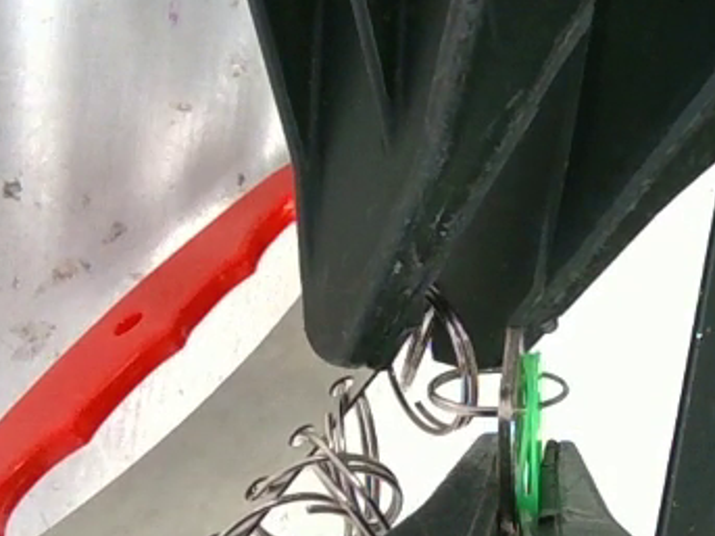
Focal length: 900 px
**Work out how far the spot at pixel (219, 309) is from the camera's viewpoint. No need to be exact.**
9 inches

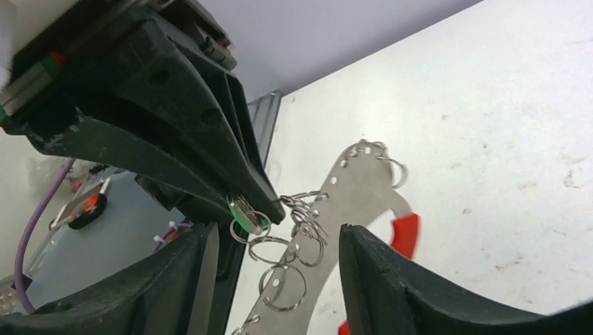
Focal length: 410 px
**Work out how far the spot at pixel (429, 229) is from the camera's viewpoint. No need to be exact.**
14 inches

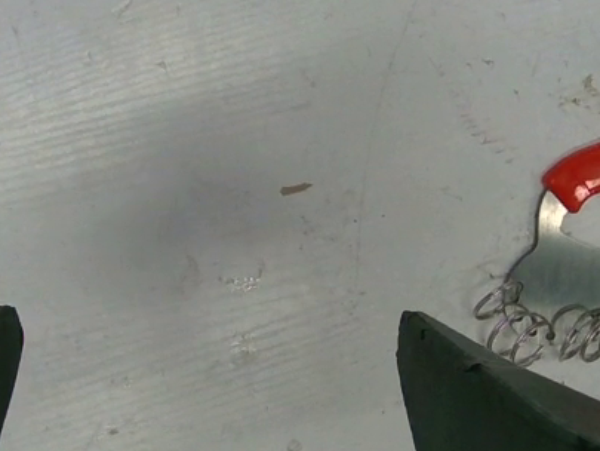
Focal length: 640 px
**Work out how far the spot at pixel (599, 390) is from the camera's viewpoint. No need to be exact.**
12 inches

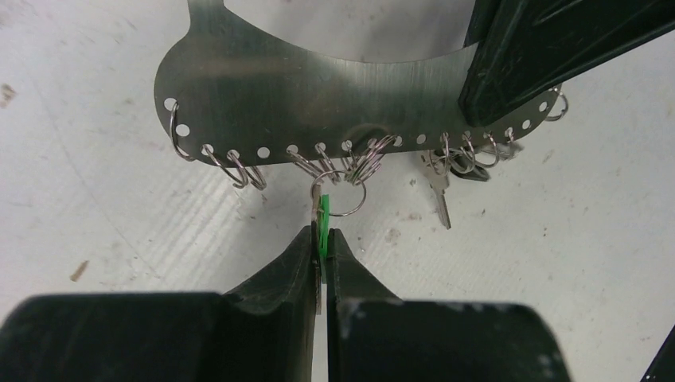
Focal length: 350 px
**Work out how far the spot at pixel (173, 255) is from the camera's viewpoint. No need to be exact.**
7 inches

